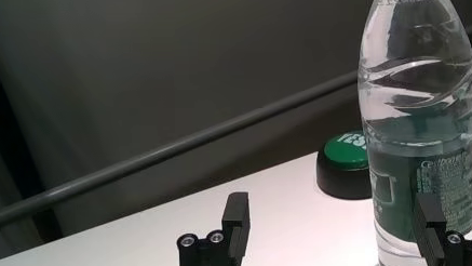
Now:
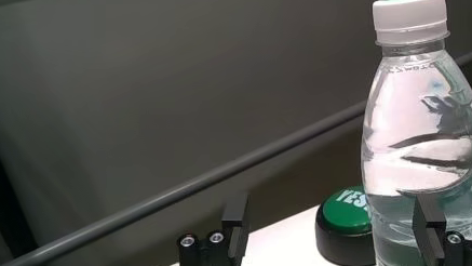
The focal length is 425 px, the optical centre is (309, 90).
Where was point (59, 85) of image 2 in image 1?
[69, 40]
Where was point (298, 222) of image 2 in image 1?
[301, 166]
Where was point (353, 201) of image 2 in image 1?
[353, 141]
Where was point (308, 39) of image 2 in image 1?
[310, 6]
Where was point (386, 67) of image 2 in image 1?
out of view
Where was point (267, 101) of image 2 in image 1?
[268, 65]
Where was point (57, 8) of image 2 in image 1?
out of view
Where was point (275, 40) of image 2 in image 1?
[279, 6]
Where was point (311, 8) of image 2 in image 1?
out of view
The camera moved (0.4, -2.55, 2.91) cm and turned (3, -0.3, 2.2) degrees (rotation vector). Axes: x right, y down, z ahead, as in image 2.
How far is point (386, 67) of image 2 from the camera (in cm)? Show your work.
In image 1: out of view, so can't triangulate
Depth ≈ 18.6 cm
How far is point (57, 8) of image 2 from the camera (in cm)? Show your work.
In image 1: out of view, so can't triangulate
Depth ≈ 71.4 cm
